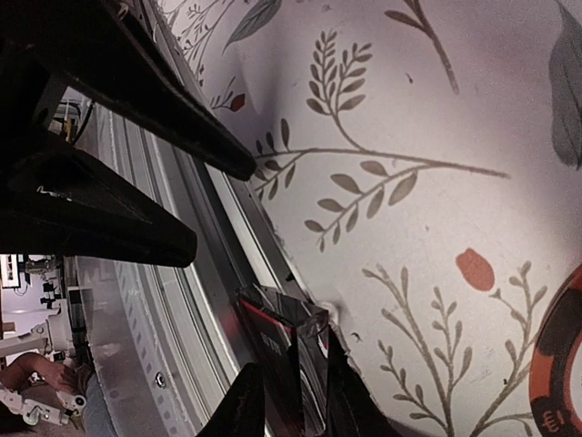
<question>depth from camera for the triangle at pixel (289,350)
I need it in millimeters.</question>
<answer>77 millimeters</answer>
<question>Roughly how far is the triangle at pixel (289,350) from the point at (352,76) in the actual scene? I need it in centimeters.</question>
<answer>7.0 centimeters</answer>
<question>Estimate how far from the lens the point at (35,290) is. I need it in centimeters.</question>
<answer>252.1 centimeters</answer>
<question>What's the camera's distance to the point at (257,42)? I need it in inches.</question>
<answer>3.6 inches</answer>
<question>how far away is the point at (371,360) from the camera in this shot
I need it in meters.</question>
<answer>0.063 meters</answer>
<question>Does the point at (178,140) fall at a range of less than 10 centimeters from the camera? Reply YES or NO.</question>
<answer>YES</answer>
